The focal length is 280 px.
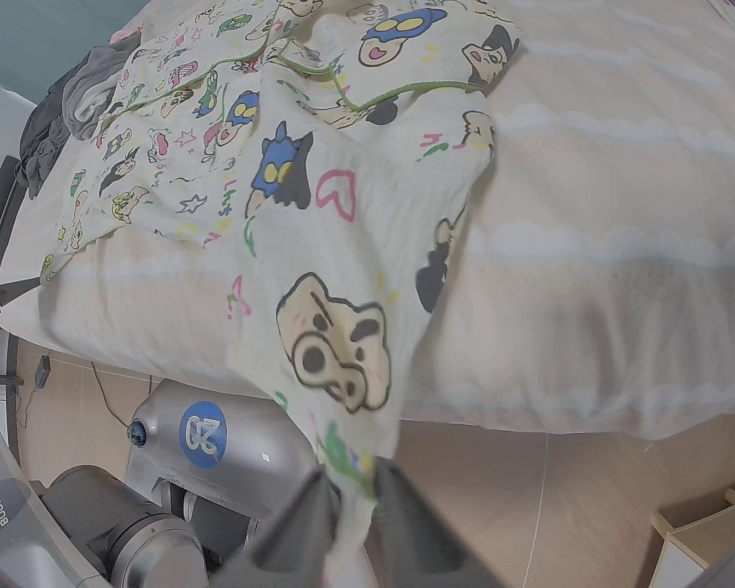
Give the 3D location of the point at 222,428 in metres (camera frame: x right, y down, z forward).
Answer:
(-0.196, 0.179, 0.328)

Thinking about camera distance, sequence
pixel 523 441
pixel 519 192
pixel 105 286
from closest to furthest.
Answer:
pixel 519 192
pixel 105 286
pixel 523 441

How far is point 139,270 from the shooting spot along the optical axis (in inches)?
7.51

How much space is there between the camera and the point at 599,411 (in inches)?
4.48

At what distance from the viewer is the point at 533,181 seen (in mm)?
129

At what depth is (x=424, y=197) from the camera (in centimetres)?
11.1

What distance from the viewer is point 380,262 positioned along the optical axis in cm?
10.4

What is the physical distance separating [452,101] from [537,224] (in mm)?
77

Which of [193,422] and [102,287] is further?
[193,422]

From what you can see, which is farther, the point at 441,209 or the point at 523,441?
the point at 523,441

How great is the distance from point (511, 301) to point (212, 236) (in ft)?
0.57

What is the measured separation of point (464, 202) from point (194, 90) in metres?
0.30

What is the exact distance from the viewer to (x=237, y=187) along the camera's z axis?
0.522 ft

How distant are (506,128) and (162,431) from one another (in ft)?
1.80

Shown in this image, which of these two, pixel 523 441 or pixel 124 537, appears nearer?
pixel 124 537

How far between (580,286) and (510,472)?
49.7cm

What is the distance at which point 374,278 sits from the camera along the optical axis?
10.3 cm

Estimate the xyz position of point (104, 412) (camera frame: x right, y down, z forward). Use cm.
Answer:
(-98.8, 42.7, 74.7)

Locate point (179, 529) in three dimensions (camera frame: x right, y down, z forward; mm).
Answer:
(-191, 238, 194)

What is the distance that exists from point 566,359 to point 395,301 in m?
0.09

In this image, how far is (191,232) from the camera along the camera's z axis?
0.17 metres

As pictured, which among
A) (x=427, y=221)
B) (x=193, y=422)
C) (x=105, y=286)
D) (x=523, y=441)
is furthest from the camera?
(x=523, y=441)

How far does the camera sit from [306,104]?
160 millimetres
